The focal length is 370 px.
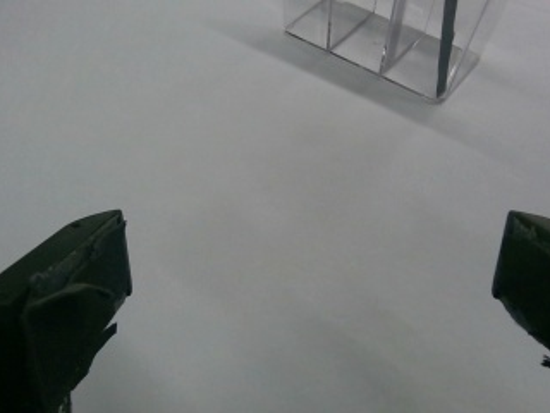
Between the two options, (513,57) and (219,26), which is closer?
(513,57)

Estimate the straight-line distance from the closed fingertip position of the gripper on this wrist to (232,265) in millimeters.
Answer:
78

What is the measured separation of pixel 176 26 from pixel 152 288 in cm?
20.9

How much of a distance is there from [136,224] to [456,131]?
0.187m

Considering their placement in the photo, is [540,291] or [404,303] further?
[404,303]

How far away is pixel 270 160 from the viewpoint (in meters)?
0.213

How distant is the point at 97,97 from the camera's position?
0.251m

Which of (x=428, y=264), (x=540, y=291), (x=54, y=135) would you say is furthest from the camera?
(x=54, y=135)

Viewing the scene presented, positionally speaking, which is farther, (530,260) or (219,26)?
(219,26)

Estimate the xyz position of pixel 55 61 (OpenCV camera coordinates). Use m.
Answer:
(-0.162, -0.108, 0.274)

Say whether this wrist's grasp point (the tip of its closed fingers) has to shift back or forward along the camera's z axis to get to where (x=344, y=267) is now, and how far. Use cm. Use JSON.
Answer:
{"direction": "forward", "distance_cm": 6.5}

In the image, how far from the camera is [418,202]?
0.193 meters

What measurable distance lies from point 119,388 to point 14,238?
0.338ft

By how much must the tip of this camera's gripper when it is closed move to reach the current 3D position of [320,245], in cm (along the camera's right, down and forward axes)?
(1.4, 1.3, 7.2)

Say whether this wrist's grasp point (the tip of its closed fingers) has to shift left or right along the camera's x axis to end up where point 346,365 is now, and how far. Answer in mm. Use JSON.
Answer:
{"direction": "right", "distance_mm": 21}

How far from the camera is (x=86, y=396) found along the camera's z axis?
0.156 metres

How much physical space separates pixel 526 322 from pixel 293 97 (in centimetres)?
19.0

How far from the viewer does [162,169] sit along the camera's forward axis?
21.5 centimetres

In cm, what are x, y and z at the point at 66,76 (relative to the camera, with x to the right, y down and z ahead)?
(-14.9, -9.3, 26.4)

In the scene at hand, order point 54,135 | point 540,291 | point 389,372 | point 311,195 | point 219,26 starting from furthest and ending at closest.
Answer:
point 219,26 → point 54,135 → point 311,195 → point 389,372 → point 540,291

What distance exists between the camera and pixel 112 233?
3.20 inches

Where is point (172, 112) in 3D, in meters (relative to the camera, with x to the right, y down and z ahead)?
(-0.065, -0.060, 0.238)

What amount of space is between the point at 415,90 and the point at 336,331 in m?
0.155

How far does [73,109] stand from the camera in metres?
0.246

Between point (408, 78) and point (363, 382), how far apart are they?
18.1 cm

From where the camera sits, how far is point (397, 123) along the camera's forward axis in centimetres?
22.2

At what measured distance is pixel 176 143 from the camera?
22.4cm
